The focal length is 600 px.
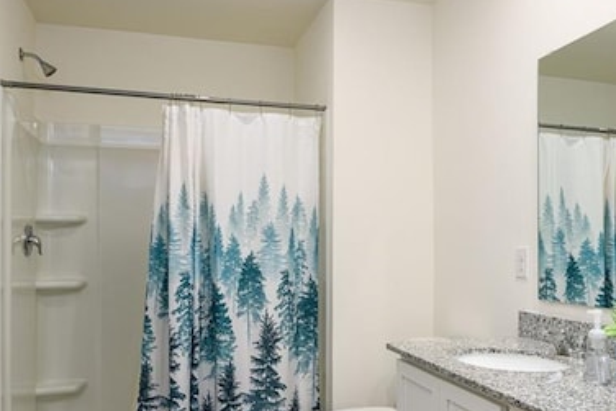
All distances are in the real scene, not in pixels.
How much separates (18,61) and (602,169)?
2.79 meters

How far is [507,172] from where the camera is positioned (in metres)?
2.49

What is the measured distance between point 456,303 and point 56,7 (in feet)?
8.71

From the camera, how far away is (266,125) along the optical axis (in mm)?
3113

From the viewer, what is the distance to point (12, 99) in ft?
9.80

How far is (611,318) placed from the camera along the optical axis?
6.22 ft

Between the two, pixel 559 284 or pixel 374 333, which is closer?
pixel 559 284

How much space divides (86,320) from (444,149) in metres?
2.34

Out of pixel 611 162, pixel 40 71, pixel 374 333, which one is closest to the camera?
pixel 611 162

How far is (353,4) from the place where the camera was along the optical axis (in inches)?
125

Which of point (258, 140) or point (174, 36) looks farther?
point (174, 36)

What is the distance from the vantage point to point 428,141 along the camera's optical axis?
321cm

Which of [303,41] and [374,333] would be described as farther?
[303,41]

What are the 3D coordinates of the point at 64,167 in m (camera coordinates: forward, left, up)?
(3.73, 1.42, 0.21)

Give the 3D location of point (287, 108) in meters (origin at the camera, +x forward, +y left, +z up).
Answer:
(3.23, 0.10, 0.50)

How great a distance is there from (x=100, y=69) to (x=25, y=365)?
5.79 ft

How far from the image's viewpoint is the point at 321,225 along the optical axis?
10.8ft

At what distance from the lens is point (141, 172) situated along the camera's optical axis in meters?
3.85

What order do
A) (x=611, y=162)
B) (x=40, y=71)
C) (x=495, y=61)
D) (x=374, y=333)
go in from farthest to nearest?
1. (x=40, y=71)
2. (x=374, y=333)
3. (x=495, y=61)
4. (x=611, y=162)

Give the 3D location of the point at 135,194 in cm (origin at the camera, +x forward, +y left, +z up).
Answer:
(385, 105, 6)

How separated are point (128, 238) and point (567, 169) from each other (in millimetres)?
2669

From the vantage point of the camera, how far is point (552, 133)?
222 cm

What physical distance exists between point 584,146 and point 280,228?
1520 millimetres
